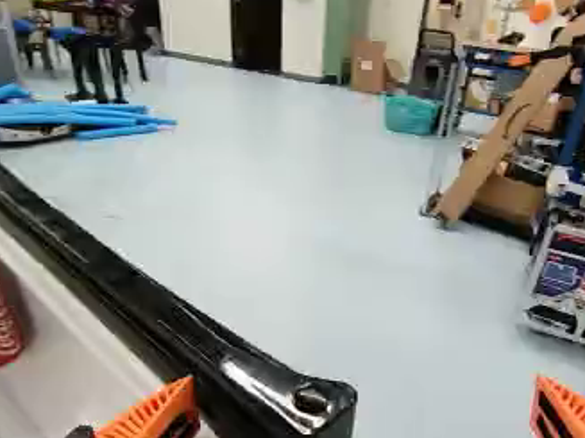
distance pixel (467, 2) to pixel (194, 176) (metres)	5.9
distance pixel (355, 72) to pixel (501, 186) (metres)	4.8
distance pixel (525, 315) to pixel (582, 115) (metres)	1.0
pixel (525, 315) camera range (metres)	1.4
